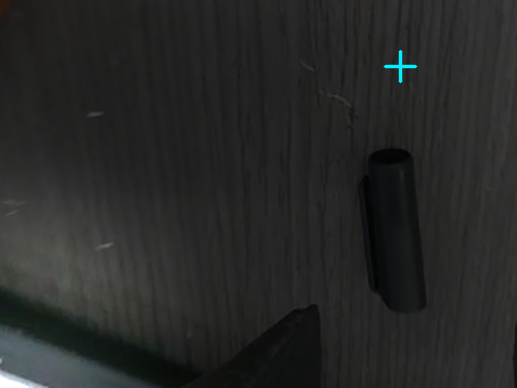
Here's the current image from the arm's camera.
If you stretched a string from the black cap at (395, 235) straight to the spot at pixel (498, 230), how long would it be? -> 2.9 cm
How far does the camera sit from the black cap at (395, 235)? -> 16.9 cm
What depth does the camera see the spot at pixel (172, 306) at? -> 19.6 cm
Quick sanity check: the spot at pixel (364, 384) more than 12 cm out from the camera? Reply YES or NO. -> YES
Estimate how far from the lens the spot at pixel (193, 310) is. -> 19.6 cm
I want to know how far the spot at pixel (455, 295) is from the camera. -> 18.5 cm
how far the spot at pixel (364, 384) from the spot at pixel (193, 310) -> 5.3 cm
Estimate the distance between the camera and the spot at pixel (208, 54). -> 16.5 cm
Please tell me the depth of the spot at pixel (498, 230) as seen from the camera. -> 17.5 cm
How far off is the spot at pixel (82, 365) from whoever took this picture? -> 18.3 cm
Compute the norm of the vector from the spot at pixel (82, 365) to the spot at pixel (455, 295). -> 9.6 cm
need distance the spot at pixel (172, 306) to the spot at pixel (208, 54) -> 6.9 cm
